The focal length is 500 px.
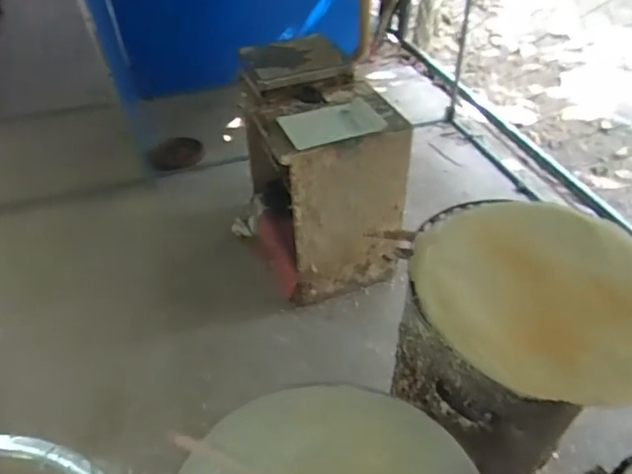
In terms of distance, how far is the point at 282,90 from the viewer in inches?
67.25

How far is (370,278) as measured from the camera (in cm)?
194.5

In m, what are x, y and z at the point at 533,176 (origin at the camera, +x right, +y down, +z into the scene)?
(1.171, -0.326, 2.697)

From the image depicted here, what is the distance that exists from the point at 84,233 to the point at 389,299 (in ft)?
5.072

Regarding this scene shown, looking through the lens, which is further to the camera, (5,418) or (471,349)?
(5,418)

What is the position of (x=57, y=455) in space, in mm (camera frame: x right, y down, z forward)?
(-371, 313, 703)

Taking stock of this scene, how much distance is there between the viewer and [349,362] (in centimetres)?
165.8

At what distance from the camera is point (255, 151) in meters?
2.086

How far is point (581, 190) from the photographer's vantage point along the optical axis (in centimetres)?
237.5

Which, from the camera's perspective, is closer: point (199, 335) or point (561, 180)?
point (199, 335)

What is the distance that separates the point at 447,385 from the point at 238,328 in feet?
3.612

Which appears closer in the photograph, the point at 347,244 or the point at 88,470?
the point at 88,470

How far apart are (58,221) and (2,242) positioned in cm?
28.0

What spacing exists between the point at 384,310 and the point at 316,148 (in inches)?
25.18

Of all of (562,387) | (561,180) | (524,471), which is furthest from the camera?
(561,180)

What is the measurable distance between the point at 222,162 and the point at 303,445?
86.55 inches

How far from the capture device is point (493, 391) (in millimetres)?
779

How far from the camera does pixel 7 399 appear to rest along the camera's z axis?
1.601 meters

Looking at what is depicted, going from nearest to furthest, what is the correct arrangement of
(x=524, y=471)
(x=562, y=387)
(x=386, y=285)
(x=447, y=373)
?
1. (x=562, y=387)
2. (x=447, y=373)
3. (x=524, y=471)
4. (x=386, y=285)

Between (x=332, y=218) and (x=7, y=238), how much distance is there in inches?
64.60

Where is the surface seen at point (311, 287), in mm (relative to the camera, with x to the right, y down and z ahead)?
(-18, 183, 1816)

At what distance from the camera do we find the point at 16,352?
175.2cm

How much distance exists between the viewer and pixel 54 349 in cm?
178.7
